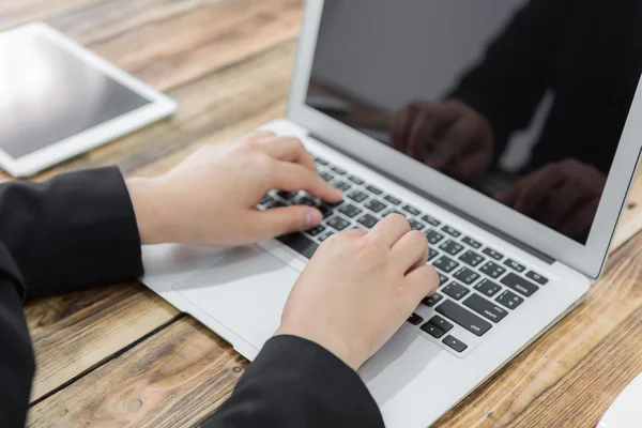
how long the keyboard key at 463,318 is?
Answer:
I'd guess 44 mm.
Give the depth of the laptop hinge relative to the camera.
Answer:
1128 mm, roughly.
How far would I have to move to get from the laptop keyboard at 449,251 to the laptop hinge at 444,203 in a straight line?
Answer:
Roughly 78 mm.
